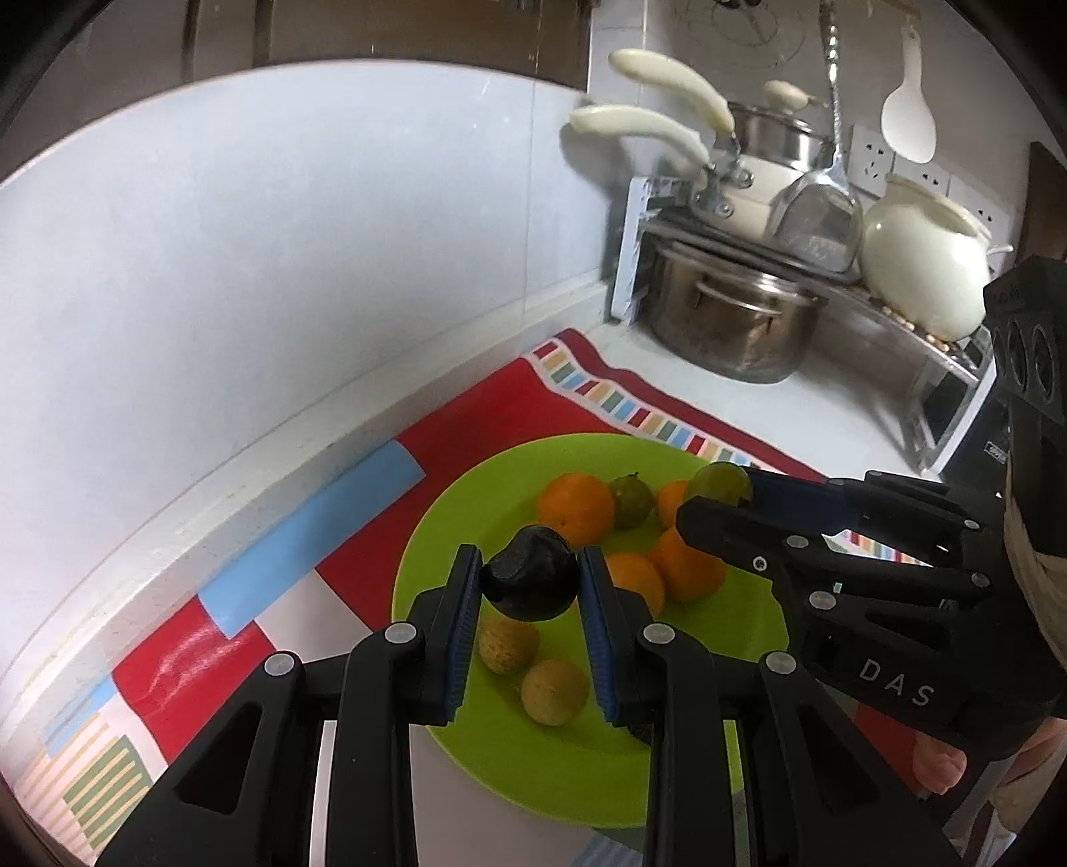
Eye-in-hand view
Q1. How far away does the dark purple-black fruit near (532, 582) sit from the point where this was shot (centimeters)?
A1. approximately 10.7 cm

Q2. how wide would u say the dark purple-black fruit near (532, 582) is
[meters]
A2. approximately 0.027 m

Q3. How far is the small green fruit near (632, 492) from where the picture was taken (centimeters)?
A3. approximately 21.8 cm

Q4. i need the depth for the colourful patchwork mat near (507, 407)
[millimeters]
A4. approximately 293 mm

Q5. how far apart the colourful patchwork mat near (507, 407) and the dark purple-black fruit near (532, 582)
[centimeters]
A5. approximately 19.8 cm

